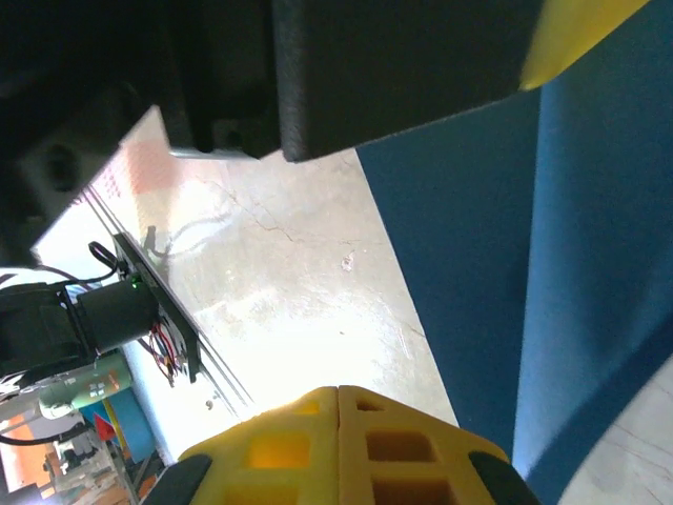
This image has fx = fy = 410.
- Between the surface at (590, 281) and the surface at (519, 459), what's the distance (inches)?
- 2.5 inches
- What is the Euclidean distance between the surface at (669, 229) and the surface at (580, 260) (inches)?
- 0.7 inches
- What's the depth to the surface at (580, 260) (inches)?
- 3.7 inches
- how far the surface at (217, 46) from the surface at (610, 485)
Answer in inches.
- 5.3 inches
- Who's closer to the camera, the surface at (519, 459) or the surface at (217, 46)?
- the surface at (217, 46)
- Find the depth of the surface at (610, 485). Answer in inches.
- 4.1 inches
